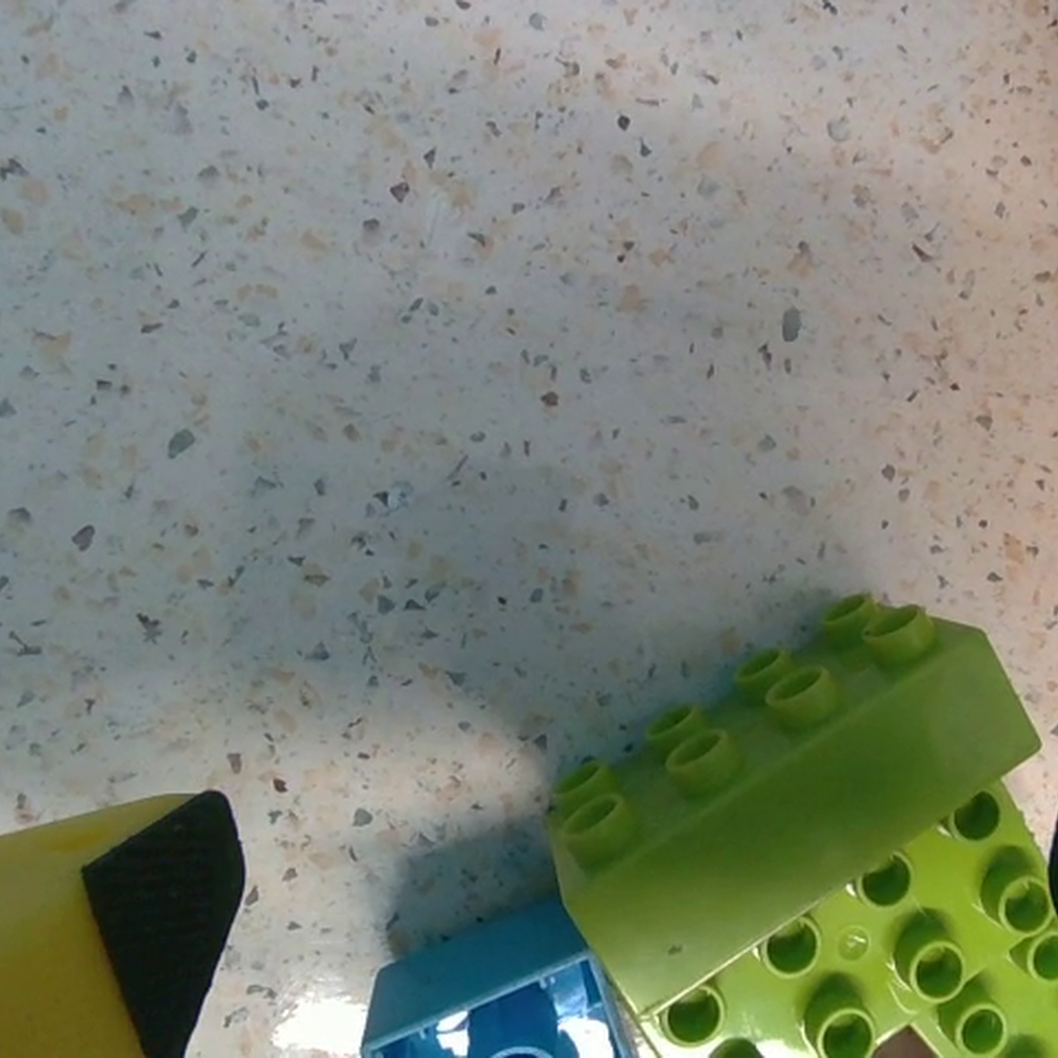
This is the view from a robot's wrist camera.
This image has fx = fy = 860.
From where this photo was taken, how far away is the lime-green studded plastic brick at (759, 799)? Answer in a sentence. From the viewpoint of this photo, the lime-green studded plastic brick at (759, 799) is 10.7 cm away.
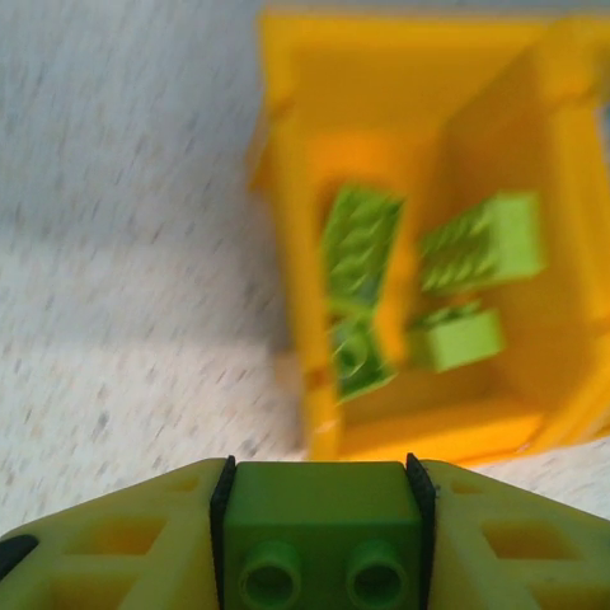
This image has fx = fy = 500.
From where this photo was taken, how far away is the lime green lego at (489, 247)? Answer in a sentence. From the viewpoint of this photo, the lime green lego at (489, 247) is 19.4 cm away.
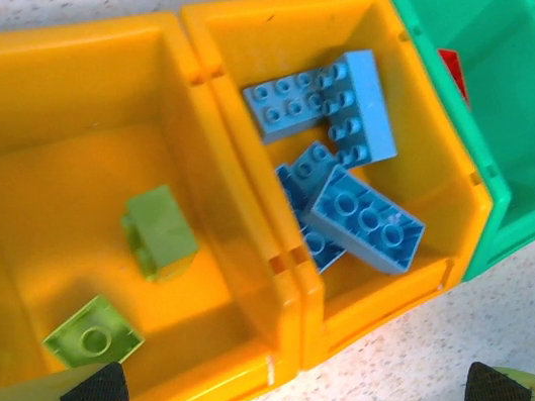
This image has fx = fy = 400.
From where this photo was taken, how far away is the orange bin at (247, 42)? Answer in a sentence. From the viewpoint of this photo, the orange bin at (247, 42) is 20.4 cm away.
